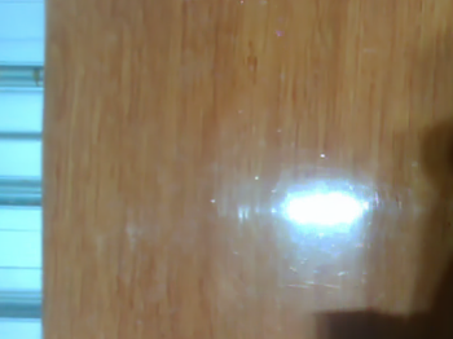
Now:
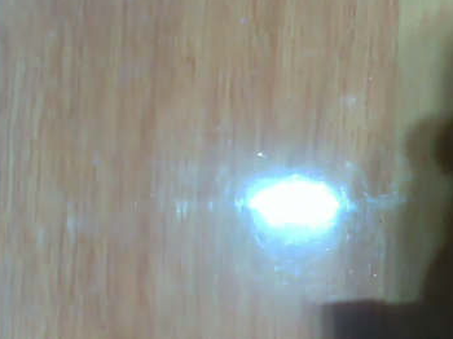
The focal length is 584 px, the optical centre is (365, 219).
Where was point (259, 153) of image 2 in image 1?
[322, 155]
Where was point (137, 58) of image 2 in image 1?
[198, 60]
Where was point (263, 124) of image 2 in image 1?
[326, 125]
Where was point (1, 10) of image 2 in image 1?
[60, 14]
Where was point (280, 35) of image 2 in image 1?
[343, 32]
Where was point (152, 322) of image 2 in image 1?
[213, 332]
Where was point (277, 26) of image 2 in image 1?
[340, 23]
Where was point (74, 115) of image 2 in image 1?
[134, 119]
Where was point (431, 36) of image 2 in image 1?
out of view
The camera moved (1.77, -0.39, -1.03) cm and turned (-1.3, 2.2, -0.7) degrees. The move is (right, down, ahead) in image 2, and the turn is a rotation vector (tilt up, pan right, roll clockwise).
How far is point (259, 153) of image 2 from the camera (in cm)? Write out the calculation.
Match in image 1: (322, 155)
Lens distortion: small
Without the rotation = (322, 155) rotated by (1.3, -2.2, 0.7) degrees = (300, 141)
Parallax in x = 300 - 259 = 41 px
Pixels from centre = 300 - 365 = -65 px
Depth = (focal length × move right - pixels from centre × move ahead) / parallax = (584 × 1.77 - (-65) × (-1.03)) / 41 = (1033.68 - 66.95) / 41 = 966.73 / 41 = 23.6 cm
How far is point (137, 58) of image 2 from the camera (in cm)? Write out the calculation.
Match in image 1: (198, 60)
Lens distortion: small
Without the rotation = (198, 60) rotated by (1.3, -2.2, 0.7) degrees = (174, 41)
Parallax in x = 174 - 137 = 37 px
Pixels from centre = 174 - 365 = -191 px
Depth = (focal length × move right - pixels from centre × move ahead) / parallax = (584 × 1.77 - (-191) × (-1.03)) / 37 = (1033.68 - 196.73) / 37 = 836.95 / 37 = 22.6 cm
